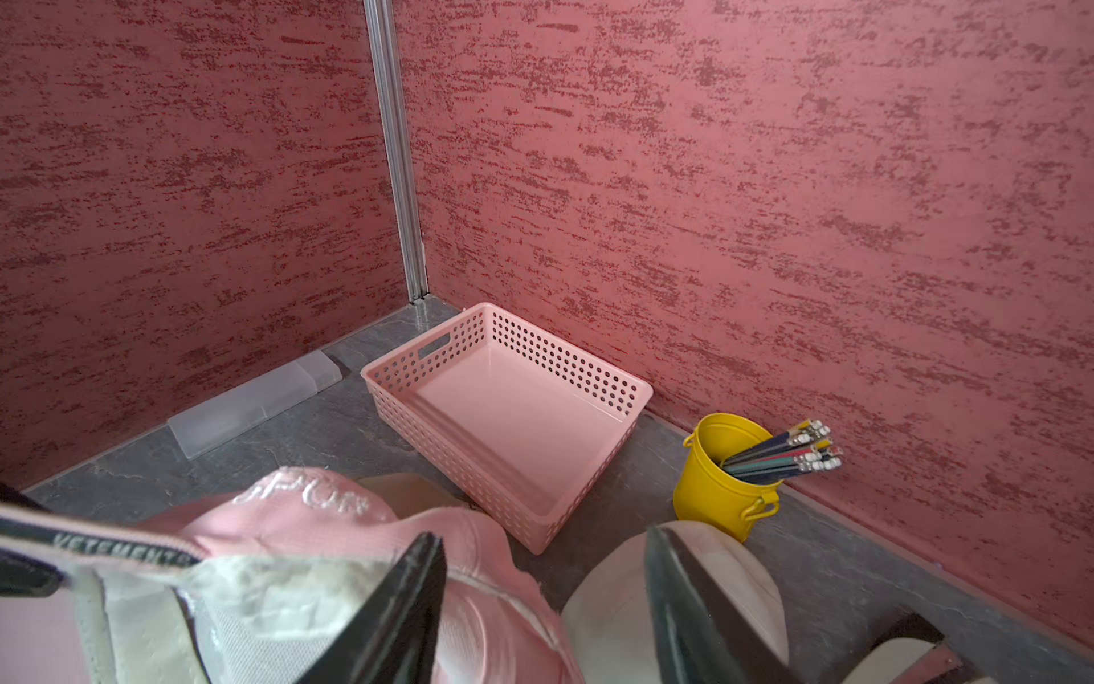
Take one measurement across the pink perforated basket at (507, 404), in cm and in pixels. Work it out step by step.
True size ≈ 26.2 cm
Opposite edges: (444, 472), (549, 332)
Size in pixels = √((549 − 444)² + (472 − 332)²) = 175 px
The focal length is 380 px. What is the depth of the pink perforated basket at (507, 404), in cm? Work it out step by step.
Depth = focal length × true size / size in pixels = 380 × 26.2 / 175 = 56.9 cm
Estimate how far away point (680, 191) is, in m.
0.472
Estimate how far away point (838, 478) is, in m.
0.500
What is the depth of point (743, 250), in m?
0.457
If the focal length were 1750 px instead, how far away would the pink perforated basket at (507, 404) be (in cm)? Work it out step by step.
Depth = focal length × true size / size in pixels = 1750 × 26.2 / 175 = 262.0 cm
